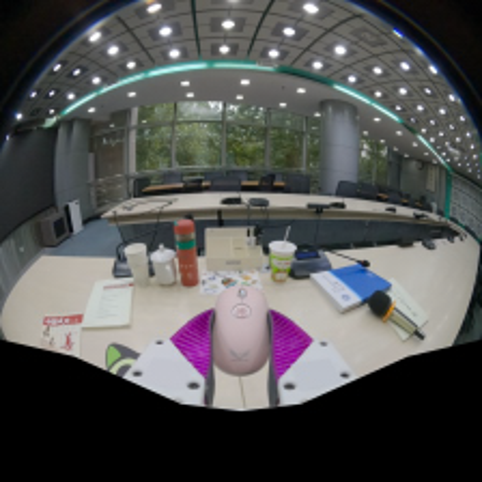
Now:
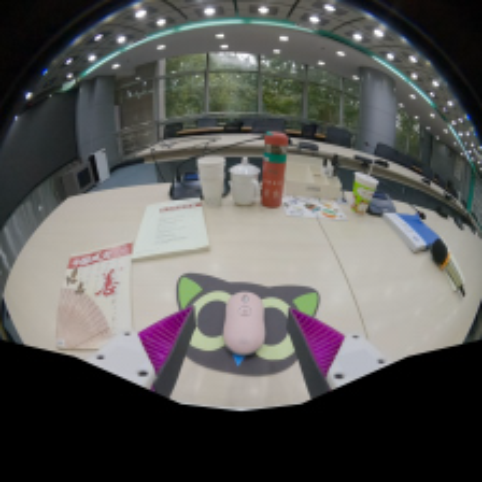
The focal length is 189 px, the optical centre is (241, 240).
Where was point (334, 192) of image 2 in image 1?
[256, 262]
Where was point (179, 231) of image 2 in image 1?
[112, 309]
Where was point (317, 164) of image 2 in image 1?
[241, 236]
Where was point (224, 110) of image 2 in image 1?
[193, 162]
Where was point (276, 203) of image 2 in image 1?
[193, 282]
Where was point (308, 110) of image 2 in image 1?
[273, 157]
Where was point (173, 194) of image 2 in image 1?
[115, 272]
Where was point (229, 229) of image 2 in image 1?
[148, 309]
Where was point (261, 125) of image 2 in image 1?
[221, 180]
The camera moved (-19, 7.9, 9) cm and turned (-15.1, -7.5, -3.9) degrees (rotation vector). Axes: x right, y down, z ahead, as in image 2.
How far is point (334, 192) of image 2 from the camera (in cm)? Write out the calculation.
Match in image 1: (256, 262)
Lens distortion: too large to triangulate
Depth ≈ 61.7 cm
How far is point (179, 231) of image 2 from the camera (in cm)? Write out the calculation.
Match in image 1: (112, 309)
Lens distortion: too large to triangulate
Depth ≈ 44.3 cm
